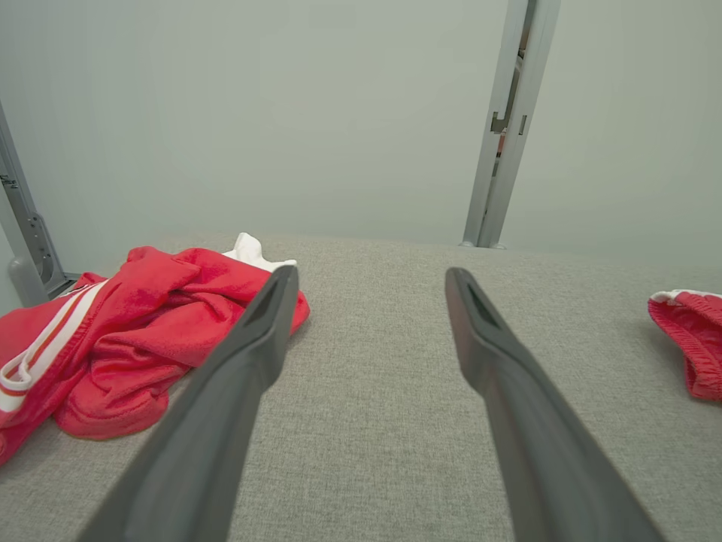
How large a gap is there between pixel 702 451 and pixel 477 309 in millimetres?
253

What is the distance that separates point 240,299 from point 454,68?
1.817ft

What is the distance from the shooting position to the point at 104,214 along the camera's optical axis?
80.1cm

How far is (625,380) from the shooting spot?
272 millimetres

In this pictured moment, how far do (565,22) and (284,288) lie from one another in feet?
2.373

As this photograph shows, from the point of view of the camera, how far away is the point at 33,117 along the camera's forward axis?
2.290ft

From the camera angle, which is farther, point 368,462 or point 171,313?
point 171,313

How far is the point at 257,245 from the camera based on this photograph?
40.4 centimetres

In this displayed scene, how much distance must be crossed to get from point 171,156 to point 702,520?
2.829ft

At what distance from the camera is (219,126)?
69.0 cm

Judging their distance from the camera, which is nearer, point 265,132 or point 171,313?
point 171,313

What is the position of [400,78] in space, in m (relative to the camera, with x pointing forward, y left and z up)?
(0.631, -0.070, 0.338)

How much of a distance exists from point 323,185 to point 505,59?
0.393 m

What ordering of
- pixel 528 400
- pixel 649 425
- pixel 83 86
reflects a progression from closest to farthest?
pixel 528 400 < pixel 649 425 < pixel 83 86

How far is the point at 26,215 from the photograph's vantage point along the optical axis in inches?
31.83

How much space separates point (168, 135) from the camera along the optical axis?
705mm

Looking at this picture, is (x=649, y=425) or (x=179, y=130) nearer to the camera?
(x=649, y=425)

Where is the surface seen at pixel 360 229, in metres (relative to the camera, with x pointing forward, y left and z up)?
(0.782, 0.000, 0.088)

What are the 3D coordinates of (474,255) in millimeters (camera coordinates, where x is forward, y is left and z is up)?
(452, -140, 19)

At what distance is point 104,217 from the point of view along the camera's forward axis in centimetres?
80.3

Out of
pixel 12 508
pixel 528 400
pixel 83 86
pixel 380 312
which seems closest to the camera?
pixel 528 400

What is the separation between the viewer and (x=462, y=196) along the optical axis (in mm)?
733

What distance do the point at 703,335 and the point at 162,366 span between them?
0.392 metres
